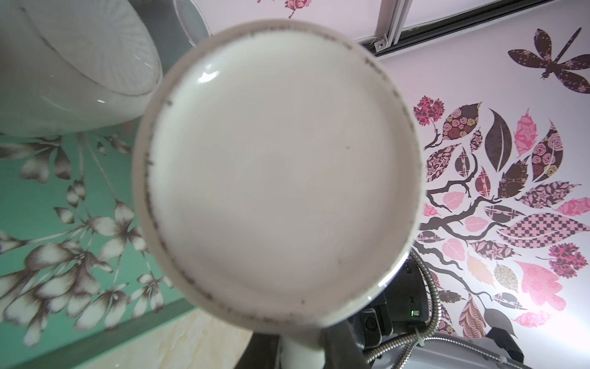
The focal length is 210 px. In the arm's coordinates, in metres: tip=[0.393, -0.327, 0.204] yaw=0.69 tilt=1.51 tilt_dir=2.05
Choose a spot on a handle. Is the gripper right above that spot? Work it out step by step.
Handle: at (303, 352)
Where the gripper would land: (19, 335)
Error right in the picture ≈ -0.011 m (as if seen from straight overhead; perspective puts the point's pixel right of the landing spot)
Error up in the picture ≈ -0.023 m
Picture right, in the arm's axes = (cos(yaw), sin(yaw)) = (cos(0.69), sin(0.69)) = (0.771, 0.637)
Picture up, in the arm's axes = (-sin(yaw), cos(yaw)) = (-0.637, 0.771)
Move = error right * picture right + error up * picture up = -0.011 * (0.771, 0.637) + (-0.023) * (-0.637, 0.771) = (0.006, -0.025) m
Goal = tip + move = (0.393, -0.327) + (0.006, -0.025) = (0.399, -0.352) m
Length of the move = sqrt(0.006^2 + (-0.025)^2) = 0.026 m
Lined up (within 0.02 m)? 0.026 >= 0.02, so no
